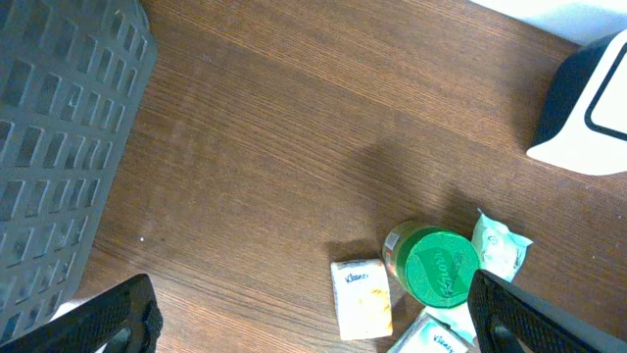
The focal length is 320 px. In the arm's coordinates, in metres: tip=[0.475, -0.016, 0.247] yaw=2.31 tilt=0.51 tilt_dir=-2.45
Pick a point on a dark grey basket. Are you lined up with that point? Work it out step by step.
Dark grey basket: pixel (79, 48)
Going straight down, the gripper lands at: (307, 221)
Offset right in the image ≈ -0.165 m
Offset up in the image ≈ 0.133 m
Image right, in the arm's axes = (cos(yaw), sin(yaw)) = (cos(2.31), sin(2.31)) = (-0.674, 0.739)
Image up, in the arm's axes = (-sin(yaw), cos(yaw)) = (-0.739, -0.674)
Move = offset right × image right + offset up × image up = -0.165 × (-0.674, 0.739) + 0.133 × (-0.739, -0.674) = (0.013, -0.212) m
Goal = tip + move = (0.475, -0.016) + (0.013, -0.212) = (0.488, -0.228) m
Length of the move = √(0.013² + (-0.212)²) = 0.212 m
Lined up (within 0.02 m)? 0.212 ≥ 0.02, so no
